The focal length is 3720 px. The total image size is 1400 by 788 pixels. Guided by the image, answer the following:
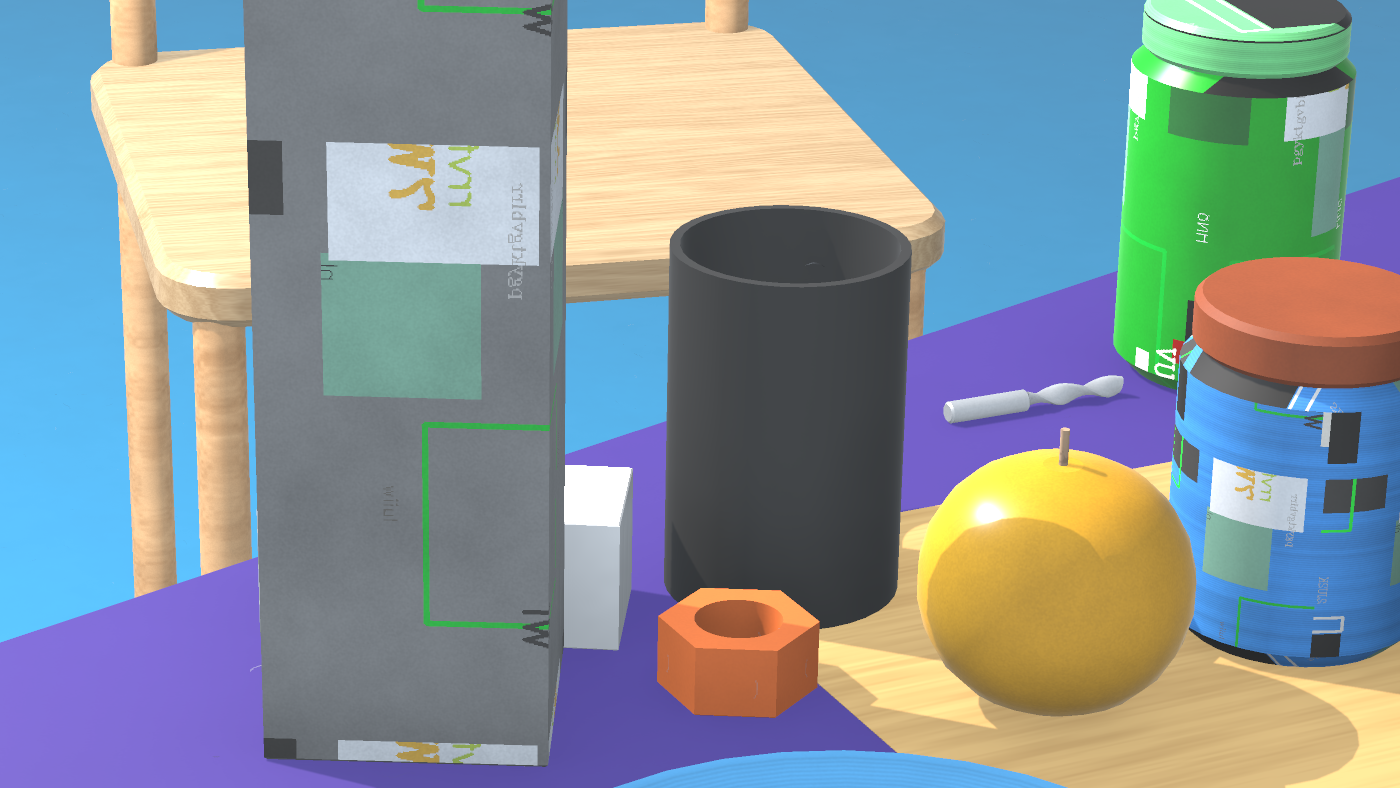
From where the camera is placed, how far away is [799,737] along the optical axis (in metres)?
1.00

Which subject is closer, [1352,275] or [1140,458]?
[1352,275]

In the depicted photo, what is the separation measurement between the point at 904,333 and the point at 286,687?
20.6 centimetres

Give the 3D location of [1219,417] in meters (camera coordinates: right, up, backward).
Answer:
(0.143, -0.006, -1.026)

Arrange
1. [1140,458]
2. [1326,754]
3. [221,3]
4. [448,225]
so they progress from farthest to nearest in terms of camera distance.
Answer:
[221,3] → [1140,458] → [1326,754] → [448,225]

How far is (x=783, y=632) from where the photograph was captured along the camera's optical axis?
1.01 meters

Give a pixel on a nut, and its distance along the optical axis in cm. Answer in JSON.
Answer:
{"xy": [738, 652], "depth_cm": 100.4}

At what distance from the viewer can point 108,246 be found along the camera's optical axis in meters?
3.34

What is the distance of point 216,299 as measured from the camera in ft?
6.42

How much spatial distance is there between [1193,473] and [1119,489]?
0.06 meters

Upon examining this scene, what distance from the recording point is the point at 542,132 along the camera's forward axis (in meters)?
0.92

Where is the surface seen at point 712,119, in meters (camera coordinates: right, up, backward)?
(0.007, 0.164, -2.219)

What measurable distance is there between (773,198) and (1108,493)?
110.9 cm

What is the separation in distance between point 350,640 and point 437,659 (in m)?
0.02

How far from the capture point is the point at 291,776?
97.5 centimetres

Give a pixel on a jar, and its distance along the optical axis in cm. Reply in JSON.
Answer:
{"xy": [1292, 460], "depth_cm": 101.7}

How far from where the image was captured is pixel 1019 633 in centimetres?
97.9

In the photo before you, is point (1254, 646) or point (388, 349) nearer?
point (388, 349)

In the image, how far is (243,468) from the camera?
78.88 inches
